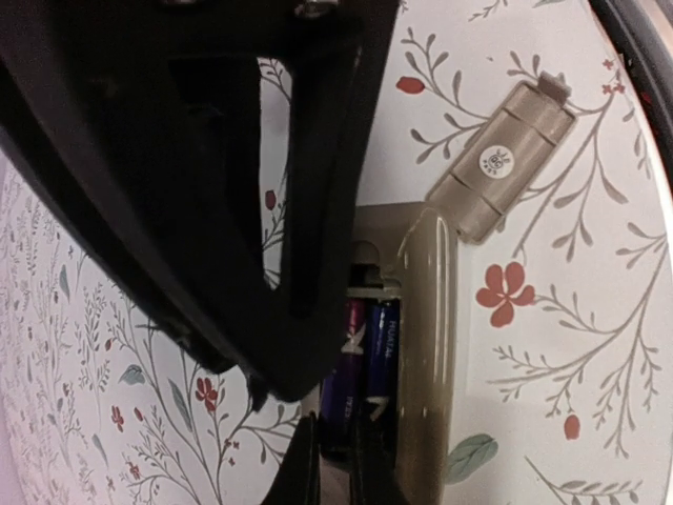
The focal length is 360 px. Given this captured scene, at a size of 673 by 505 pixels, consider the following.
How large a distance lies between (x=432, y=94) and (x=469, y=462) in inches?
4.98

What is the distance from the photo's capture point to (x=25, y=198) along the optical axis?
0.32 m

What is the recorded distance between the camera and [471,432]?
0.10 m

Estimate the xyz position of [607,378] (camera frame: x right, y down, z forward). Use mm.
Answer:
(83, 39, 82)

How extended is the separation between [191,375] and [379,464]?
116mm

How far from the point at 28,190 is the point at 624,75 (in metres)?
0.51

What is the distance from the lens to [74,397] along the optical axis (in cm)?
21.5

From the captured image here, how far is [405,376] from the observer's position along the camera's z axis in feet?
0.30

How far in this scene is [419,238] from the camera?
0.09 m

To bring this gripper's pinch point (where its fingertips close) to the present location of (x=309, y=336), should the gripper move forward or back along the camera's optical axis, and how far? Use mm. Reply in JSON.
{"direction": "back", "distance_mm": 28}

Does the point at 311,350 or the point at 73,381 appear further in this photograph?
the point at 73,381

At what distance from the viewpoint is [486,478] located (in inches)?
3.70

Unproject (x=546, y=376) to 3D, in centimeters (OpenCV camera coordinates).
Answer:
(6.4, 3.9, 9.1)

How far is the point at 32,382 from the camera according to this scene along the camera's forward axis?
0.27 m

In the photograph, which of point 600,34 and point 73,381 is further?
point 73,381

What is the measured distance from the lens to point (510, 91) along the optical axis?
0.341ft

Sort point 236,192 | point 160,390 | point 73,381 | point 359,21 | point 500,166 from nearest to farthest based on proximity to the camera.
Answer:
point 359,21 → point 236,192 → point 500,166 → point 160,390 → point 73,381

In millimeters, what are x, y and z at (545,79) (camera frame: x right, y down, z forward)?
(72, -57, 98)

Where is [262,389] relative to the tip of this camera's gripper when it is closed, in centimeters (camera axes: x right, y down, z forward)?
(-2.9, 0.5, 4.2)

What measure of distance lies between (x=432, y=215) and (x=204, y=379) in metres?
0.12

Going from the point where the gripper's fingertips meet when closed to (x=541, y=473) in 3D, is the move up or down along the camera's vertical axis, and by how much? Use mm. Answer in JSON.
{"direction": "down", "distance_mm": 20}

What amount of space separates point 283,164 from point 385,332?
8.1 centimetres

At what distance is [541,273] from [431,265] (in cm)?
3.7

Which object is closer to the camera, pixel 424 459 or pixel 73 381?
pixel 424 459

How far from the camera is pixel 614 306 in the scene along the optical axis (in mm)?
84

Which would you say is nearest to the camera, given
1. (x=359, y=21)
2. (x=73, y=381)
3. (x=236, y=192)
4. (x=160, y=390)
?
(x=359, y=21)

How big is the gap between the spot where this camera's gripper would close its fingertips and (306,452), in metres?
0.02
